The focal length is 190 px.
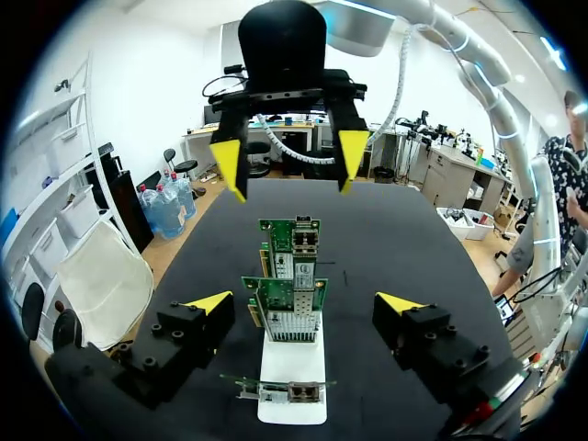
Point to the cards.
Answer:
[292, 277]

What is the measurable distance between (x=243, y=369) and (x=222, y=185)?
2.552 metres

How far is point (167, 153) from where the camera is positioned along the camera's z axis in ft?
5.764

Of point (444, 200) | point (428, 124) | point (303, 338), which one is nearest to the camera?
point (303, 338)

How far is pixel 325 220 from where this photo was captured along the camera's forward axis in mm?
461

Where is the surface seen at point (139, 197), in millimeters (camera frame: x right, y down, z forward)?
(-1595, -269, 1366)

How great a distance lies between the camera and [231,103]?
0.448 ft

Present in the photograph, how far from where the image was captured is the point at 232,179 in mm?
134

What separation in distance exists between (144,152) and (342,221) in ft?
7.689

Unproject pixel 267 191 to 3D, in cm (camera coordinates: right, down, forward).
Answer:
(-10.8, -10.1, 57.9)

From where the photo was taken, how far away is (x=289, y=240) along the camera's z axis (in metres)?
0.215

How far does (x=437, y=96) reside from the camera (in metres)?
1.896

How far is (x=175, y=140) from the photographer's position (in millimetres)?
2045

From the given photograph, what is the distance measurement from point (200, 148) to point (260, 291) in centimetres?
320.5

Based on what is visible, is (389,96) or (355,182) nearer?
(355,182)

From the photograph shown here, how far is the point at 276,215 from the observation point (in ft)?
1.556

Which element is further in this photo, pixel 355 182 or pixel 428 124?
pixel 428 124

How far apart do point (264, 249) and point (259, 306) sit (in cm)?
8.1
